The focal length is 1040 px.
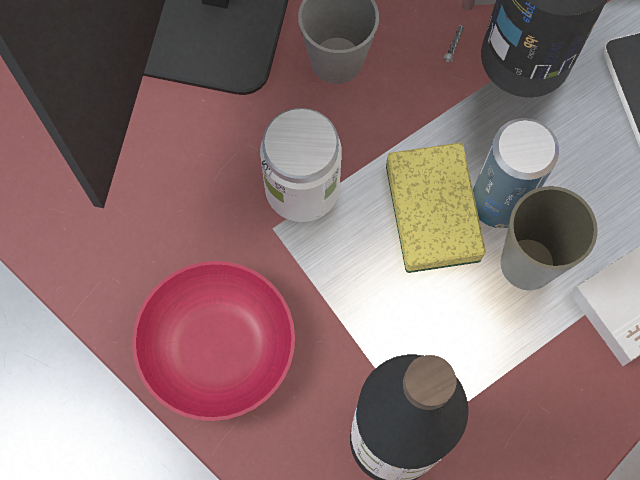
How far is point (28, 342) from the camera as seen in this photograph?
1560mm

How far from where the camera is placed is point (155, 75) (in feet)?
3.242

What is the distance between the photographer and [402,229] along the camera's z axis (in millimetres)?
924

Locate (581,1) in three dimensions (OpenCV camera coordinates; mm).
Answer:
(206, -188, 824)

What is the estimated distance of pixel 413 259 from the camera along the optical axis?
914 millimetres

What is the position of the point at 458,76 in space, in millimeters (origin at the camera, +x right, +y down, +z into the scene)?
(132, -156, 998)

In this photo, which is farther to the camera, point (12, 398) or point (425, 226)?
point (12, 398)

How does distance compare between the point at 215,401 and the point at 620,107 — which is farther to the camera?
the point at 620,107

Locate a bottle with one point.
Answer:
(408,417)

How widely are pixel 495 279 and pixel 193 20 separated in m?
0.378

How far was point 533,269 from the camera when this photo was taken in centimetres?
84.9

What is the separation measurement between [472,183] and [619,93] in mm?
168

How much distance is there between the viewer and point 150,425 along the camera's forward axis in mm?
1524

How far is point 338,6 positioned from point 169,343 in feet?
1.126

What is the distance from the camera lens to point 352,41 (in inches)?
39.42

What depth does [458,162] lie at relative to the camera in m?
0.941

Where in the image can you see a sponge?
(434,207)

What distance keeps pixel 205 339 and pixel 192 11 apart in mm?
321
